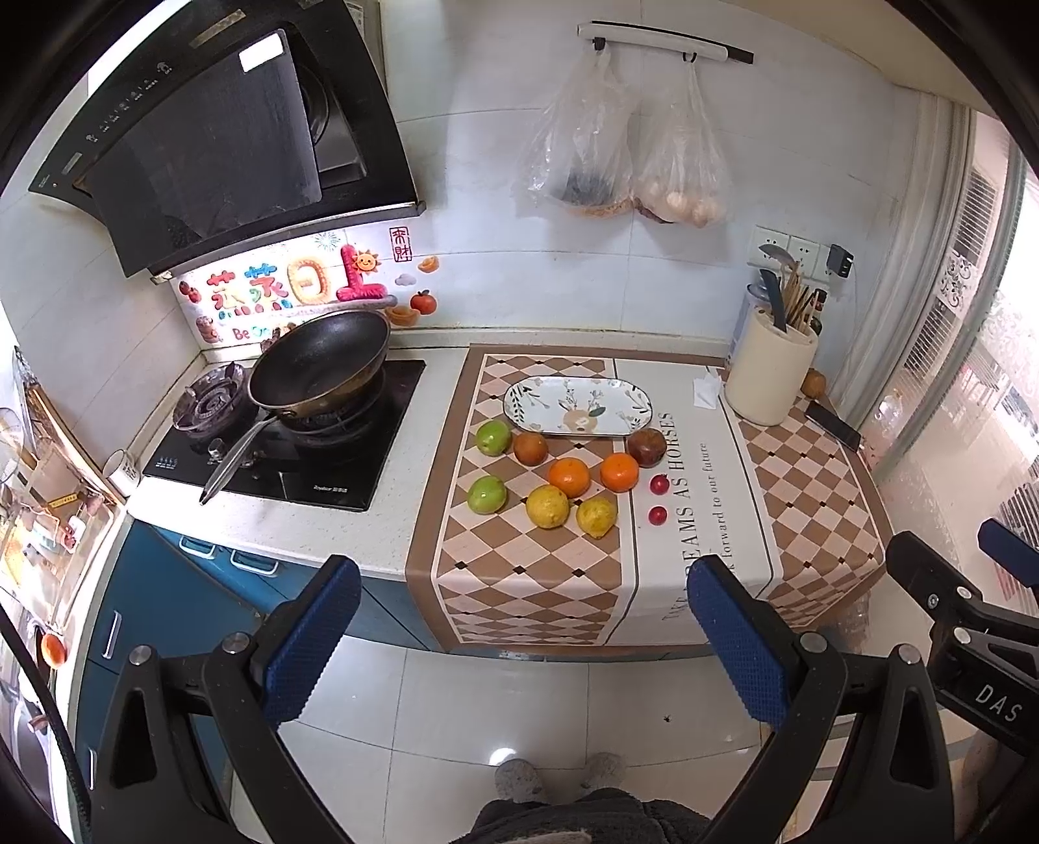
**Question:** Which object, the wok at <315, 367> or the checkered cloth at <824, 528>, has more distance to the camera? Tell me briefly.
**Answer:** the wok

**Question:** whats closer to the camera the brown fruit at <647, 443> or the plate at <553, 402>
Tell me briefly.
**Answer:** Going with the brown fruit.

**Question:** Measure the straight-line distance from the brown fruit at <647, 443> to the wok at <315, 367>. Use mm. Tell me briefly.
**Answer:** About 685mm apart.

